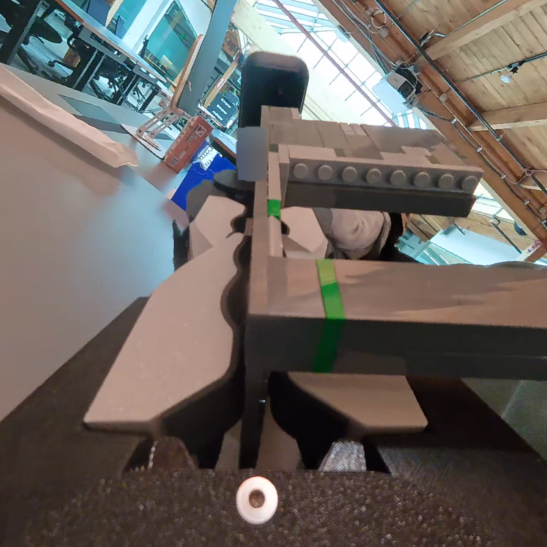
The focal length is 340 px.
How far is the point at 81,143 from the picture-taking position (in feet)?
1.642

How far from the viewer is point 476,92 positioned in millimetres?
4550

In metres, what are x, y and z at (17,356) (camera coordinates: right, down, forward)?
(-0.155, 0.050, 0.202)

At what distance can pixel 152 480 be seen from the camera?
51mm

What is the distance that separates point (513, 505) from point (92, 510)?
0.063m

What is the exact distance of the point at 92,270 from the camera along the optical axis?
31.9 centimetres

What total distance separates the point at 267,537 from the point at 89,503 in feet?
0.083

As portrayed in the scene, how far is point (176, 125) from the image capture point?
101.36 inches

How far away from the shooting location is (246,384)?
70 mm

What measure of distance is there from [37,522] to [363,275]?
6.5cm

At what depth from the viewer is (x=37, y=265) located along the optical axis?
27.1 centimetres

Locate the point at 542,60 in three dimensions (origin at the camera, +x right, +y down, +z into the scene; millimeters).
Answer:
(2698, -2160, 3476)

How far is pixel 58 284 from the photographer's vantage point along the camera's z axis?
10.74 inches

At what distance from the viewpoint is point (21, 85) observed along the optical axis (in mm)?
451

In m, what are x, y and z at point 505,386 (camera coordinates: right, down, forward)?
(0.168, 0.081, 0.255)
